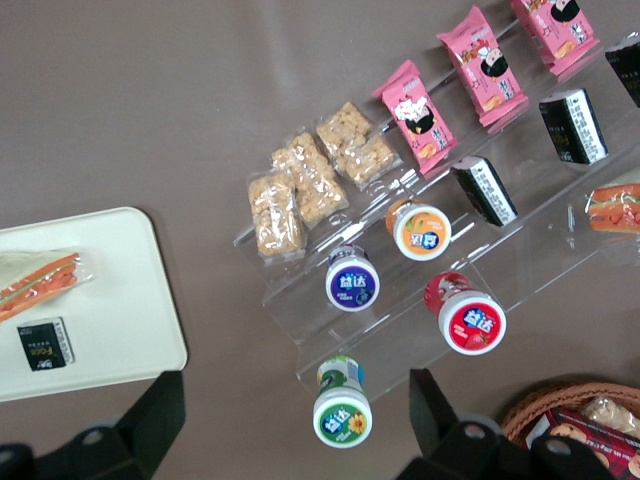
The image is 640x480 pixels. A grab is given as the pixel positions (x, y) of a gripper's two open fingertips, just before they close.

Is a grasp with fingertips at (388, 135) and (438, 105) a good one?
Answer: Yes

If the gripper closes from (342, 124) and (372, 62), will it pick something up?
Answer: No

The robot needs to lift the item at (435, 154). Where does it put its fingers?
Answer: [[391, 139], [439, 108]]

